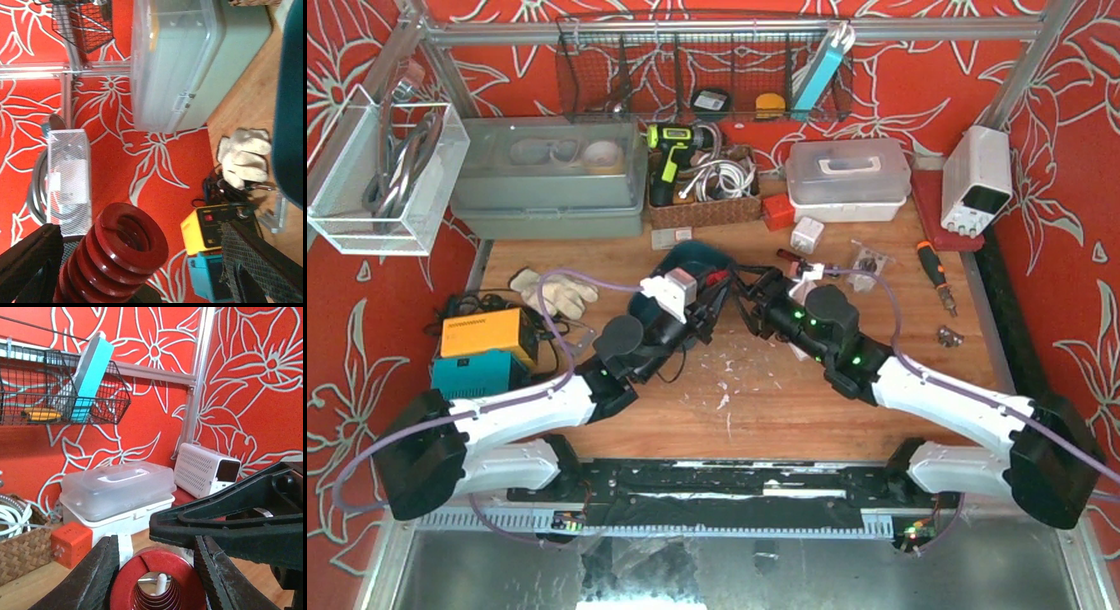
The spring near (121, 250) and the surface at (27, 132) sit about 75.7 cm from each other.
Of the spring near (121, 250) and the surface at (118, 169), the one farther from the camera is the surface at (118, 169).
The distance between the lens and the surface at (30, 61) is 74.5 cm.
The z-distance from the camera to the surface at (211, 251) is 48.9 cm.
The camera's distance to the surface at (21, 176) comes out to 69.1 cm.
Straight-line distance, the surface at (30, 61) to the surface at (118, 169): 43.7 cm.
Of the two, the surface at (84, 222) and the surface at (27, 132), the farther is the surface at (27, 132).
